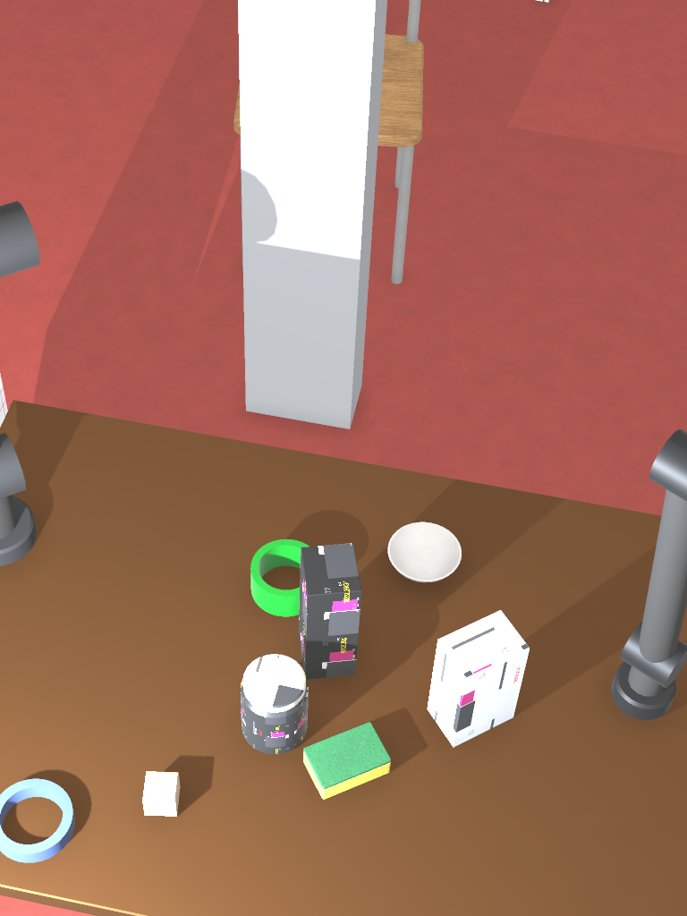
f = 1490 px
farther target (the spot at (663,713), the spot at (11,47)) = the spot at (11,47)
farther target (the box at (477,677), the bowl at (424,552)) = the bowl
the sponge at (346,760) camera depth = 187 cm
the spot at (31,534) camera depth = 209 cm
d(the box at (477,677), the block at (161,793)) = 41 cm
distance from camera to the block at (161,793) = 182 cm
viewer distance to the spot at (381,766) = 187 cm
